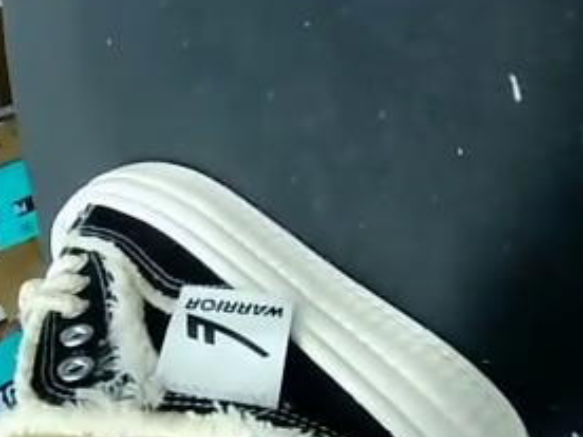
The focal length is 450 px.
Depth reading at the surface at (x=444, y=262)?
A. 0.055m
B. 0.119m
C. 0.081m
B
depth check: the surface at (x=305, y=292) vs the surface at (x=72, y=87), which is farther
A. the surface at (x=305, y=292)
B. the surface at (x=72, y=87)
B
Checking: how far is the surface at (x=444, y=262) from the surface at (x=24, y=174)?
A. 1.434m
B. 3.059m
A
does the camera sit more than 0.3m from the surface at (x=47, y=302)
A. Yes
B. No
B
